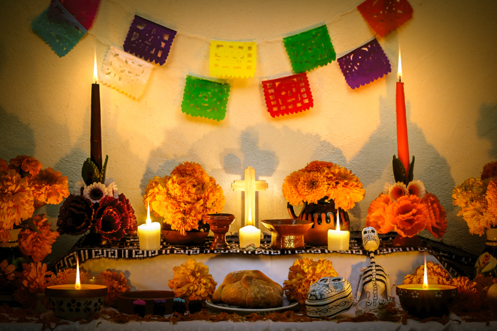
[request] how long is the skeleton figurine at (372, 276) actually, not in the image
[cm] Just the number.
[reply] 18
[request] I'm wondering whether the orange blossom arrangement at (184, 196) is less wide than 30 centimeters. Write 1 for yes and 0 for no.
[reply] 1
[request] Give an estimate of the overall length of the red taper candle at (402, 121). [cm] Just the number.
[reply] 32
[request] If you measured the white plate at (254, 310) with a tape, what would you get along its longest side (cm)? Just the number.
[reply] 19
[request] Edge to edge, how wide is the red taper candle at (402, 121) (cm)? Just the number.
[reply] 2
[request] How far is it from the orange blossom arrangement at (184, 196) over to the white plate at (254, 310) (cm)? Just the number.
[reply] 41
